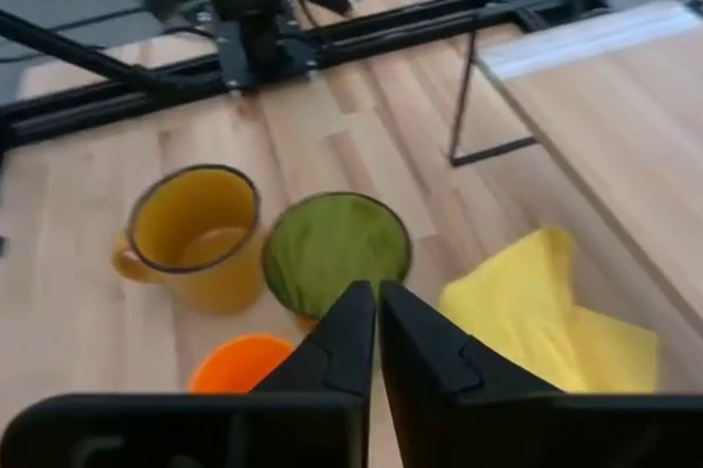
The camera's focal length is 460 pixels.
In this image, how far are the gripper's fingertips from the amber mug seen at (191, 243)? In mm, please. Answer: About 376 millimeters.
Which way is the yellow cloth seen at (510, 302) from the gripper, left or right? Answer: Right.
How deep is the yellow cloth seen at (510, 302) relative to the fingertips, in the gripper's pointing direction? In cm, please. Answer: About 23.4 centimeters.
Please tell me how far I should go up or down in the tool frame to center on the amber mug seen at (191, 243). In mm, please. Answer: Down: 125 millimeters.
